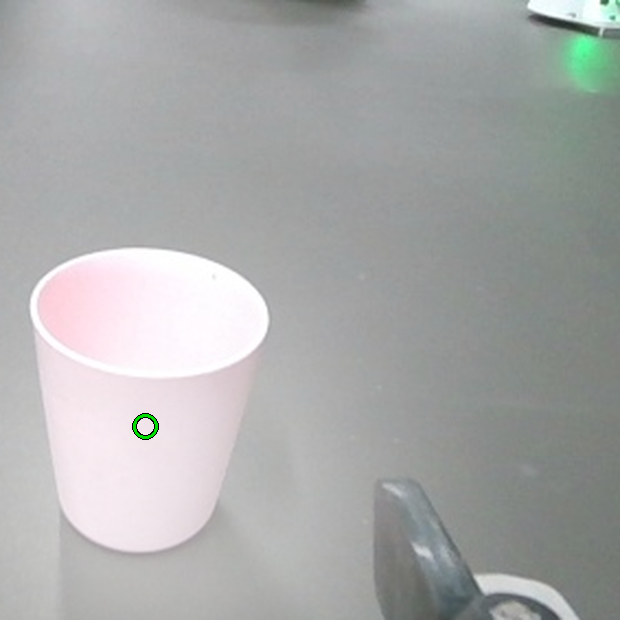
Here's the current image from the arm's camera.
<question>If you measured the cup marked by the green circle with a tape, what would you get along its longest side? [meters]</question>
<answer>0.103 m</answer>
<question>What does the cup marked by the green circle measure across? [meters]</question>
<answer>0.064 m</answer>
